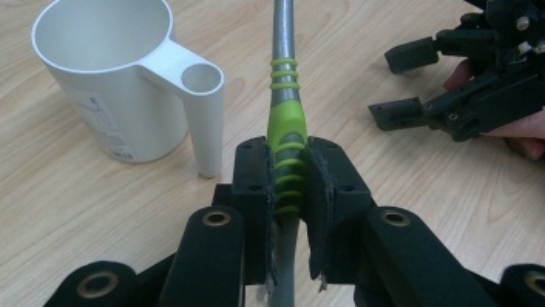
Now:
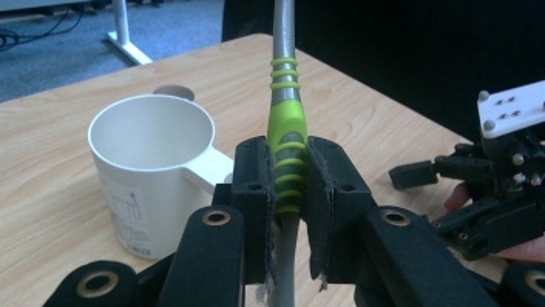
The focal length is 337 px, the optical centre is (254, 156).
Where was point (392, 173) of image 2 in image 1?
[389, 55]
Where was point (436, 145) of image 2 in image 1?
[444, 19]
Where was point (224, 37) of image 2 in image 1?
out of view
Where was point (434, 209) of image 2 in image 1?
[433, 91]
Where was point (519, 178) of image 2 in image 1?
[524, 47]
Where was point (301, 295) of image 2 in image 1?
hidden
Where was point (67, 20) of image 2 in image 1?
out of view
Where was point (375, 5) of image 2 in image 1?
out of view
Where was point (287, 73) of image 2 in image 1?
moved
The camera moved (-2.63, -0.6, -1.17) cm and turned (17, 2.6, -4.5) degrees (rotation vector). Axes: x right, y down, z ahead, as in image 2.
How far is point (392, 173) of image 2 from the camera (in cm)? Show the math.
Match in image 1: (389, 55)
Lens distortion: small
Corrected for the turn = (389, 55) rotated by (-17, -2.6, 4.5) degrees = (370, 168)
Shift in x = 370 - 392 = -22 px
Pixels from centre = 370 - 254 = 116 px
Depth = (focal length * move right - pixels from centre * move ahead) / shift = (337 * (-2.63) - 116 * (-1.17)) / (-22) = (-886.31 - (-135.72)) / (-22) = -750.59 / (-22) = 34.1 cm
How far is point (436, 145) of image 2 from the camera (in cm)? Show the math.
Match in image 1: (444, 19)
Lens distortion: small
Corrected for the turn = (444, 19) rotated by (-17, -2.6, 4.5) degrees = (419, 141)
Shift in x = 419 - 436 = -17 px
Pixels from centre = 419 - 254 = 165 px
Depth = (focal length * move right - pixels from centre * move ahead) / shift = (337 * (-2.63) - 165 * (-1.17)) / (-17) = (-886.31 - (-193.05)) / (-17) = -693.26 / (-17) = 40.8 cm
